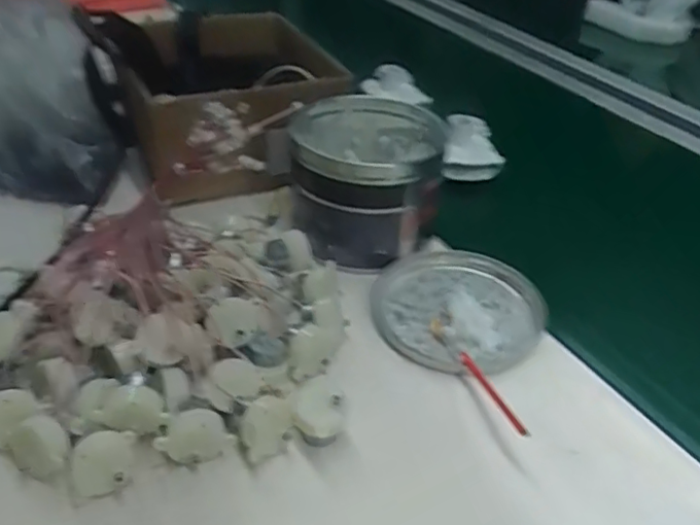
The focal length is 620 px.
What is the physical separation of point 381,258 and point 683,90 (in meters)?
1.444

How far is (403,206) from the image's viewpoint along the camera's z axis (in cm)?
48.2

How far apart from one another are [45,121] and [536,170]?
0.514 metres

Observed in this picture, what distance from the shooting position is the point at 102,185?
553 mm

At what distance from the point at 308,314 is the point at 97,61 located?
0.316 metres

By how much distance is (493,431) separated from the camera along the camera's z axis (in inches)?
15.33

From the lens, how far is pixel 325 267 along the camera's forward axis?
1.578ft

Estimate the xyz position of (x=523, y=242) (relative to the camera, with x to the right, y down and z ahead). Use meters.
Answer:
(0.213, -0.025, 0.757)

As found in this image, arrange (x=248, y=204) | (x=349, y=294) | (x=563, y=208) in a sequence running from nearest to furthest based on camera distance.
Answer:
1. (x=349, y=294)
2. (x=248, y=204)
3. (x=563, y=208)

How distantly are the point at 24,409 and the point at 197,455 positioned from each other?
10.0 centimetres

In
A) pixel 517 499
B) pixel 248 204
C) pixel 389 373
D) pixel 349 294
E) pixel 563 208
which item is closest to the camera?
pixel 517 499

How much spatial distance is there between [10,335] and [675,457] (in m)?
0.414

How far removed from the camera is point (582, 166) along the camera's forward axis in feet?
2.378

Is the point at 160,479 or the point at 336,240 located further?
the point at 336,240

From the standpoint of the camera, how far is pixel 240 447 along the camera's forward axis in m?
0.367

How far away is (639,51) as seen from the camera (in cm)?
112.4

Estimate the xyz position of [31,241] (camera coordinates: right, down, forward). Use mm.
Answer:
(-304, -20, 614)

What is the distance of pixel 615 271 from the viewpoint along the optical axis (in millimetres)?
782

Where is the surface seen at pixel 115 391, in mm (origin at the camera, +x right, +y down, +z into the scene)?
(-130, 72, 354)

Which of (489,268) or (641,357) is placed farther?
(641,357)

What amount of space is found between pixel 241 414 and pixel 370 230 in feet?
0.599

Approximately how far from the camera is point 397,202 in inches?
18.82

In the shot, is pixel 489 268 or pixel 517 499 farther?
pixel 489 268
